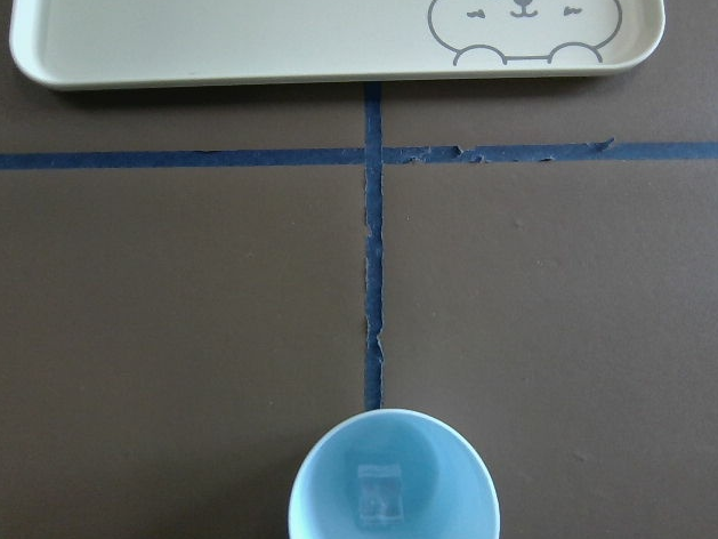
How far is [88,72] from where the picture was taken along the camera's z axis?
314 mm

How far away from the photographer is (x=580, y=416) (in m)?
0.275

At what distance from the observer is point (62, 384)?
289 millimetres

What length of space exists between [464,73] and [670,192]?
0.433 ft

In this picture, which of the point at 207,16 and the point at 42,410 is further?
the point at 207,16

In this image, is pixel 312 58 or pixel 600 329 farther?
pixel 312 58

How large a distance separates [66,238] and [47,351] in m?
0.064

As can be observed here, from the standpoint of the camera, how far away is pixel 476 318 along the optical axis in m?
0.285

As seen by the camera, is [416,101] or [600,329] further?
[416,101]

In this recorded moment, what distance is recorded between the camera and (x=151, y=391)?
0.286 m

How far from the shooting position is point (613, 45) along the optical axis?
0.304 m

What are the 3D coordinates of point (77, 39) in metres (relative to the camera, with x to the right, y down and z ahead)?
(-0.171, -0.140, 0.318)

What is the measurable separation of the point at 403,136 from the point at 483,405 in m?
0.155

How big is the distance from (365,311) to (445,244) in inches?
2.26

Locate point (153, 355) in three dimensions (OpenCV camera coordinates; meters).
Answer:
(-0.112, 0.047, 0.289)

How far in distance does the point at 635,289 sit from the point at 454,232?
0.331 ft

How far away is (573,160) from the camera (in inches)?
11.64

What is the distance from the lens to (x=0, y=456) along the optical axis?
11.17 inches

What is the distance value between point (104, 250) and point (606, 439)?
0.953 ft

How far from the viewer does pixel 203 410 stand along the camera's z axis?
28.3cm

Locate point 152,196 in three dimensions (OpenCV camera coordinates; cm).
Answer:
(-11.9, -4.2, 30.3)
